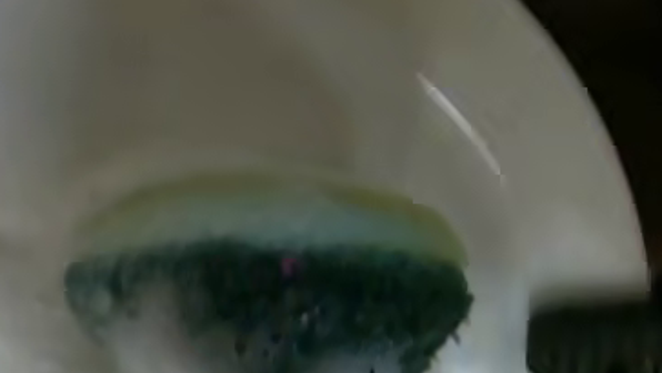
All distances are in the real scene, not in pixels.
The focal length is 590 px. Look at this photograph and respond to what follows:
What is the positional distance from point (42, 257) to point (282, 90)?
0.045 m

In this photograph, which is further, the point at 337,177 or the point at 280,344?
the point at 337,177

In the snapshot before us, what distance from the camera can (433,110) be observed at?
108 mm

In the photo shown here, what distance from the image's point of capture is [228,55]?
0.300 feet

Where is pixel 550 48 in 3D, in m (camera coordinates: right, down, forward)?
(0.041, -0.026, 0.116)

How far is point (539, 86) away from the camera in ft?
0.379

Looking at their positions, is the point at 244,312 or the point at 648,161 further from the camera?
the point at 648,161

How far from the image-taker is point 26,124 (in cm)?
8.1

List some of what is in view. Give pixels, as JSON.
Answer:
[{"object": "sponge", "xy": [268, 306]}]

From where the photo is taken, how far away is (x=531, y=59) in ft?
0.375

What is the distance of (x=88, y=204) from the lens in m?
0.085

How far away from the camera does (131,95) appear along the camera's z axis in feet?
0.284

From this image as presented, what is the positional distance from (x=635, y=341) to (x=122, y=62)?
9.8 centimetres

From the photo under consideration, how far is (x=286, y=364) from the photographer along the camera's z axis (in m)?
0.073

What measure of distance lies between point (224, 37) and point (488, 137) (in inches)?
2.05

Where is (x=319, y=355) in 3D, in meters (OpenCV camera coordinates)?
(-0.002, 0.021, 0.073)

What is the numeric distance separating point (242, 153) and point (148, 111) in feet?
0.052

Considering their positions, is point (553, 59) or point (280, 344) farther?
point (553, 59)
